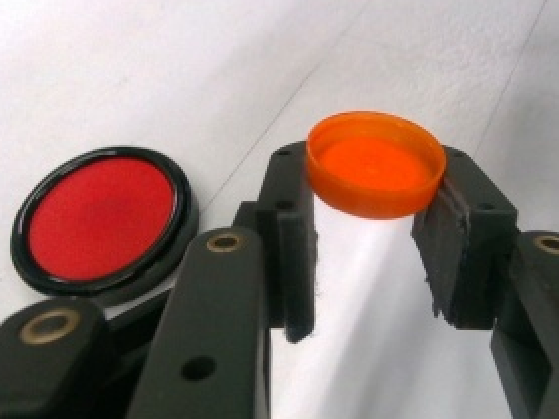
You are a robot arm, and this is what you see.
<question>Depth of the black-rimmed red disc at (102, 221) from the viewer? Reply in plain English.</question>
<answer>The depth is 17.3 centimeters.</answer>
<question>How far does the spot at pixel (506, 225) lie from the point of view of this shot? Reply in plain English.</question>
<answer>Close to 7.4 centimeters.</answer>
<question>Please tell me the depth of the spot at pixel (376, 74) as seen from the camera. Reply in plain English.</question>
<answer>21.5 centimeters.</answer>
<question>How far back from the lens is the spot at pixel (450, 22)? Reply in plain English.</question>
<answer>That's 23.1 centimeters.</answer>
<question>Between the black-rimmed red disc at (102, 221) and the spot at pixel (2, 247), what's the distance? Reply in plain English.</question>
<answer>It's about 4.8 centimeters.</answer>
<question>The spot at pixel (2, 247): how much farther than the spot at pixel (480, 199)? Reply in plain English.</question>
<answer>That's about 11.1 centimeters.</answer>
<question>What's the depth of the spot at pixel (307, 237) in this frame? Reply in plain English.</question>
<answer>It's roughly 7.9 centimeters from the lens.</answer>
